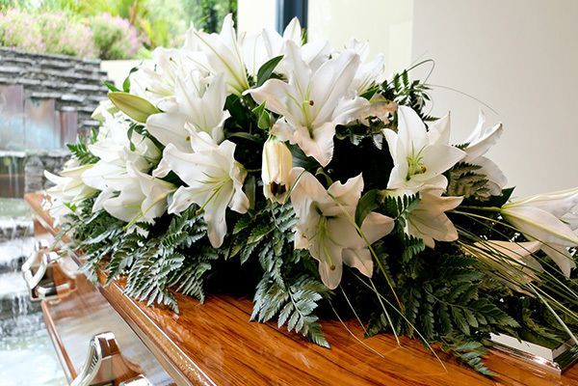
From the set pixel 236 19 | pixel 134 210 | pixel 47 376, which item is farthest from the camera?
pixel 236 19

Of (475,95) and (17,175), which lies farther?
(17,175)

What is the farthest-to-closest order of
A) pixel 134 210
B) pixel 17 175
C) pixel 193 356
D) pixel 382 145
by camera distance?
1. pixel 17 175
2. pixel 134 210
3. pixel 382 145
4. pixel 193 356

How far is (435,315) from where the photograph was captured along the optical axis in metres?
0.58

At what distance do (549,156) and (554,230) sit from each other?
1.45 metres

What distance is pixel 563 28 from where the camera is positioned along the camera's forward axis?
1792 millimetres

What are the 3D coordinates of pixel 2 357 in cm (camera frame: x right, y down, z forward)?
(-125, 72, 220)

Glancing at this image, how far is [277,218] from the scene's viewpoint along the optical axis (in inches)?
24.5

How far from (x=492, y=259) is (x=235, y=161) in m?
0.34

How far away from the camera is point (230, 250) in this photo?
685mm

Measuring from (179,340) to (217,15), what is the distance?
9.62ft

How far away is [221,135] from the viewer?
2.24ft

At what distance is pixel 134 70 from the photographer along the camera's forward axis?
3.23ft

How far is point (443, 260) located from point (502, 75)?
5.26 feet

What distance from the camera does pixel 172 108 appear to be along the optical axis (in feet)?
2.25

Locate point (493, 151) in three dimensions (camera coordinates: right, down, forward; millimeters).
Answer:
(818, -167, 2010)

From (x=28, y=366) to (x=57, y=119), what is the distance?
3.90ft

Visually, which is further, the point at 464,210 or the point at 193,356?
the point at 464,210

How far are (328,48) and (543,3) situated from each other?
147 centimetres

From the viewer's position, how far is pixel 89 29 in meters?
2.66

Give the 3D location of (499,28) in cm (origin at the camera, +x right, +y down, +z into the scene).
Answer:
(82, -64, 196)

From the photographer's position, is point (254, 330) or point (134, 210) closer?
point (254, 330)

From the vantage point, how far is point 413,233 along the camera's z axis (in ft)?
1.91
